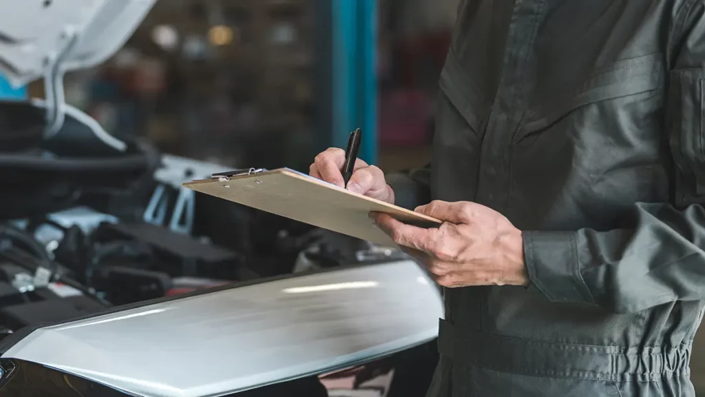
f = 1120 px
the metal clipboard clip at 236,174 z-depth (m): 1.3
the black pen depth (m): 1.4
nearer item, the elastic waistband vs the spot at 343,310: elastic waistband
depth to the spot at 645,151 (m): 1.3
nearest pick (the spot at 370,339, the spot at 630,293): spot at 630,293
